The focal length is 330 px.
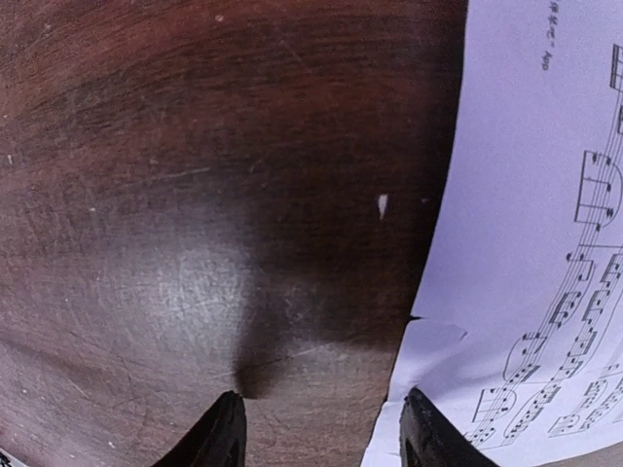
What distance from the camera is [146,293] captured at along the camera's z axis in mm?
81

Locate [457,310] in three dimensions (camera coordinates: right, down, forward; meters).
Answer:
(0.035, 0.020, 0.075)

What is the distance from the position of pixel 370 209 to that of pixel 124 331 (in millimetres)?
84

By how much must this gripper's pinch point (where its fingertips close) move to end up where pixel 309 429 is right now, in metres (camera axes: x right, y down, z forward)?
(-0.004, 0.016, 0.010)

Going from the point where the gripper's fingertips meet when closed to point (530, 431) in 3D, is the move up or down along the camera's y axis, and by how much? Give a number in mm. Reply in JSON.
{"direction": "down", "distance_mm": 29}

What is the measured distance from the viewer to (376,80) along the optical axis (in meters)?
0.056

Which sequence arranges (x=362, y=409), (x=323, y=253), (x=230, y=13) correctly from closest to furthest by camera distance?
(x=230, y=13)
(x=323, y=253)
(x=362, y=409)

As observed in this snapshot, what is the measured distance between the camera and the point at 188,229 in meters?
0.072

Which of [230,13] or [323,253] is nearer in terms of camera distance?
[230,13]

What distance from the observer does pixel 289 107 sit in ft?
0.194

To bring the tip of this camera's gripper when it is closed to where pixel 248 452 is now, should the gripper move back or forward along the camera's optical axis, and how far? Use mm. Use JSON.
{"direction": "forward", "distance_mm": 23}

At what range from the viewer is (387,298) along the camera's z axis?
7.5 cm

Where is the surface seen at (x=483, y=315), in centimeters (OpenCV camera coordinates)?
(4.3, 2.2, 7.5)

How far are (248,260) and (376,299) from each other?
0.031 metres

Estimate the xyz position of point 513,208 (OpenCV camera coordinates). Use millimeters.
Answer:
(43, -5, 63)

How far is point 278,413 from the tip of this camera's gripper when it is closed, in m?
0.017

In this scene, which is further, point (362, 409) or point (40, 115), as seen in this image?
point (362, 409)

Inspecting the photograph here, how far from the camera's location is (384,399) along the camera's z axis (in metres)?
0.092

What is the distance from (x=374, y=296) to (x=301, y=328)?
21 millimetres

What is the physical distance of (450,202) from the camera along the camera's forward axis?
6.4 cm

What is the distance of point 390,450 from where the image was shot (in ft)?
0.347

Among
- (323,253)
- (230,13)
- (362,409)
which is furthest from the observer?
(362,409)

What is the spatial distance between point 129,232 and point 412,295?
0.071 metres

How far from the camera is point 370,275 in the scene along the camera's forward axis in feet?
0.241

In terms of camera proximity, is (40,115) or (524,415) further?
(524,415)

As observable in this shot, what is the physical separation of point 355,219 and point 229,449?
7.1 centimetres

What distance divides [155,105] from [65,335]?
0.097 m
